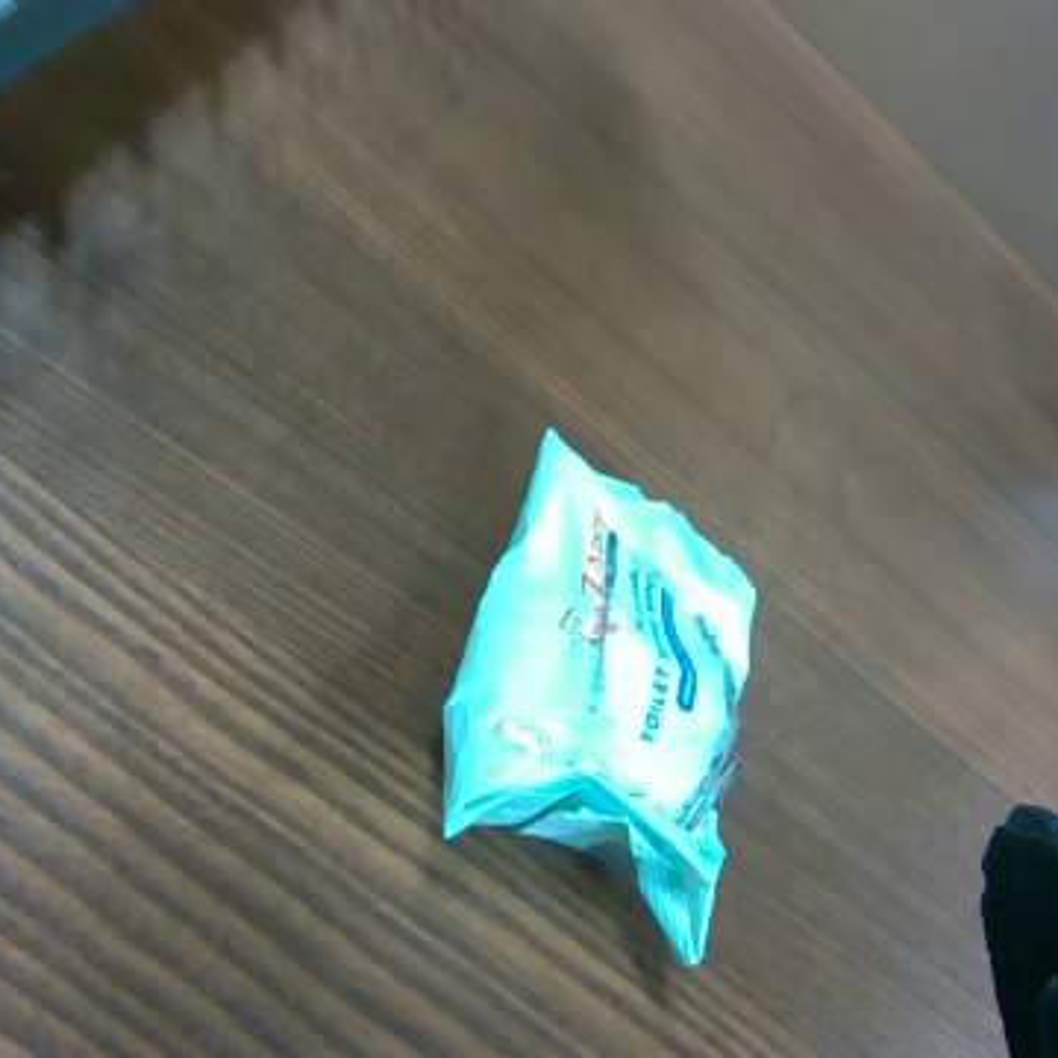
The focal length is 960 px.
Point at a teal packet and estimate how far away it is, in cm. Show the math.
Position in the image: (589, 715)
Opposite edges: (469, 646), (734, 737)
Apparent span = √((734 - 469)² + (737 - 646)²) = 280 px
Physical span ≈ 6.6 cm
Depth = focal length · physical span / apparent span = 960 · 6.6 / 280 = 22.6 cm
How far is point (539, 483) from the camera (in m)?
0.247
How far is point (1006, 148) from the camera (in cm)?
55.0
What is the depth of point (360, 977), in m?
0.194
